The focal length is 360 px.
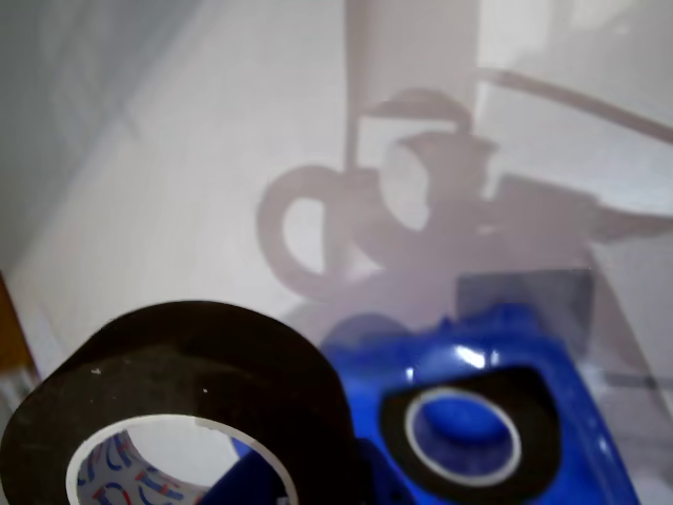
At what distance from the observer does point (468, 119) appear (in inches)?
5.36

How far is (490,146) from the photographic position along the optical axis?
13.6cm

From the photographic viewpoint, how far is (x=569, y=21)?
0.114m

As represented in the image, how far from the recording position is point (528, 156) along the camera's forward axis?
0.132 meters

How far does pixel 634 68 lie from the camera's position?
4.34 inches

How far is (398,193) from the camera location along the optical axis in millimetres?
158

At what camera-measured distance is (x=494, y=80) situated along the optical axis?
0.129 metres

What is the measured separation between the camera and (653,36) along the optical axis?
10.5 cm
